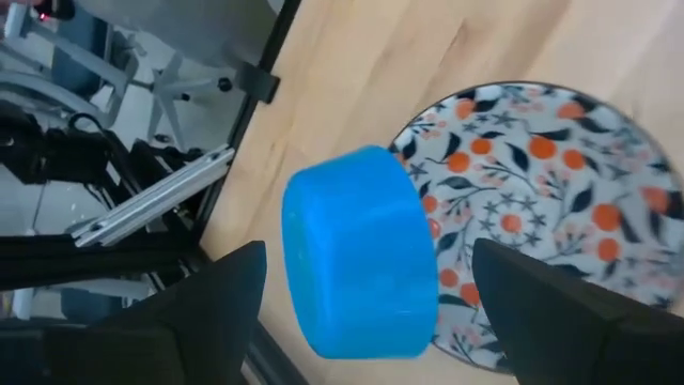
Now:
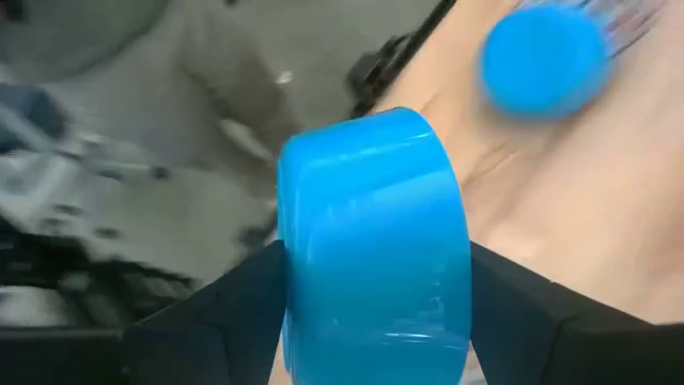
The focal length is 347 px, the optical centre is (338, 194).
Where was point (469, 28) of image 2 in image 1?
out of view
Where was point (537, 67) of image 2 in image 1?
out of view
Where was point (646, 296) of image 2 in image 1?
out of view
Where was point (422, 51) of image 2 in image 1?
out of view
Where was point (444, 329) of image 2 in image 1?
moved
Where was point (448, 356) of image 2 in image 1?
moved
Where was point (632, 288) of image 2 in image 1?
out of view
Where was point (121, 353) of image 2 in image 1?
on the gripper
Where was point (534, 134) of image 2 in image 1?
out of view
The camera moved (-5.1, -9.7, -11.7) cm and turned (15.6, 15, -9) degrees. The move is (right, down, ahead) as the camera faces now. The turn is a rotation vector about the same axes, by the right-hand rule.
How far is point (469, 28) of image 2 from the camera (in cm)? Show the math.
In image 1: out of view, so can't triangulate
Depth by eye: about 44.7 cm
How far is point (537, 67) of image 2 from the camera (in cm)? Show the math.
In image 1: out of view, so can't triangulate
Depth by eye: about 31.6 cm
